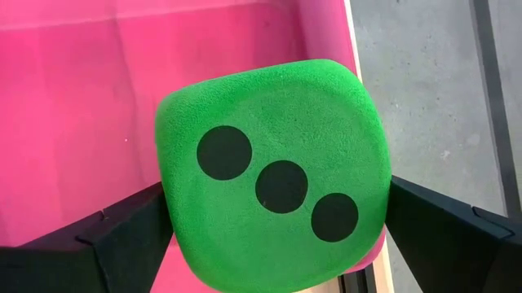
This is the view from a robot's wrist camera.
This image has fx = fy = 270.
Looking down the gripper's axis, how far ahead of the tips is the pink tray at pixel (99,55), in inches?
4.0

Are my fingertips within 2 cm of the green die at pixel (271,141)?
no

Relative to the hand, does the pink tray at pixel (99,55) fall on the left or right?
left

